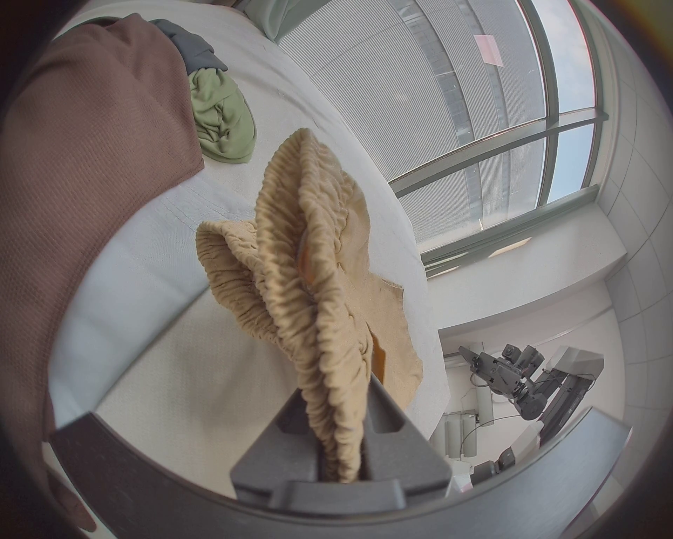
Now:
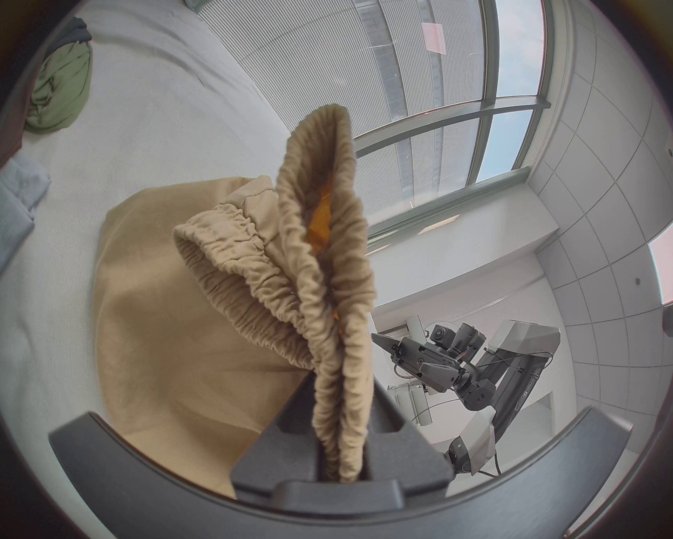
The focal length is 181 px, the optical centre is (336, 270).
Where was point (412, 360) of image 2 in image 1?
[486, 370]
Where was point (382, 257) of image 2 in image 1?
[452, 279]
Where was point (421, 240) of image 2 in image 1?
[492, 263]
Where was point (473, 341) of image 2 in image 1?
[534, 360]
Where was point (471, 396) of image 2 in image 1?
[527, 406]
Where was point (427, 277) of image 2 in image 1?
[496, 303]
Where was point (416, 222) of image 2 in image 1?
[488, 245]
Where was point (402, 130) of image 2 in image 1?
[474, 154]
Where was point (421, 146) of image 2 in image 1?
[492, 168]
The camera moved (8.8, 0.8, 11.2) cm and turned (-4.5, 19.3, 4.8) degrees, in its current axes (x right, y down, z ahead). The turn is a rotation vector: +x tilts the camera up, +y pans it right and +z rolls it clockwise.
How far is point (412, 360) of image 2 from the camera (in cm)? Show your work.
Same point in image 1: (486, 370)
Lens distortion: too large to triangulate
Estimated depth: about 25.4 cm
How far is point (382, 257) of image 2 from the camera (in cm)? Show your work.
Same point in image 1: (452, 279)
Lens distortion: too large to triangulate
Estimated depth: about 212.0 cm
